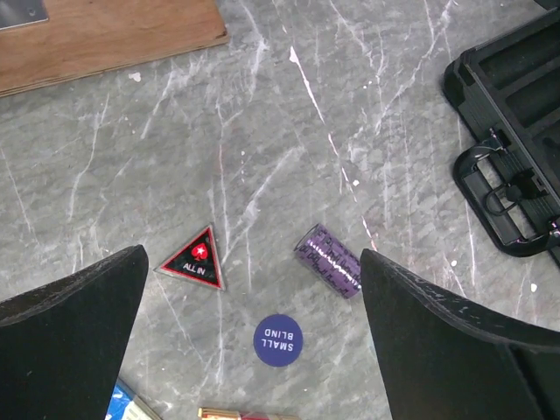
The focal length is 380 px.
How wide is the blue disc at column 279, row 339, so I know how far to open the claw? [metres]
About 0.047 metres across.
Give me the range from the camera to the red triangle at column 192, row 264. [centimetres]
Approximately 35.3 centimetres.
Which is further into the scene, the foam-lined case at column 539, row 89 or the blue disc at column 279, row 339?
Looks like the foam-lined case.
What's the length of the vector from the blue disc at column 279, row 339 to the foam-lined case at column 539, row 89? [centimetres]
The distance is about 43.0 centimetres.
